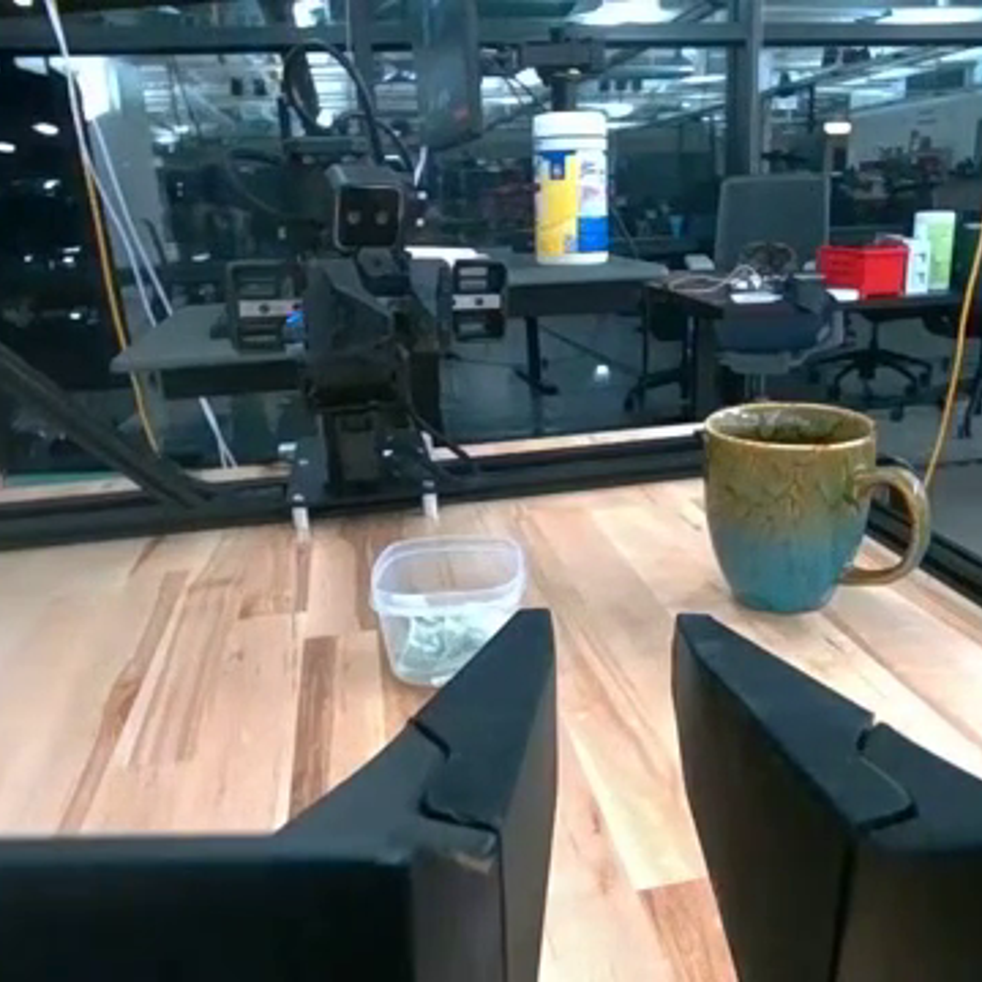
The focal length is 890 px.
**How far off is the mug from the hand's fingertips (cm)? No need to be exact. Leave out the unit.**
41

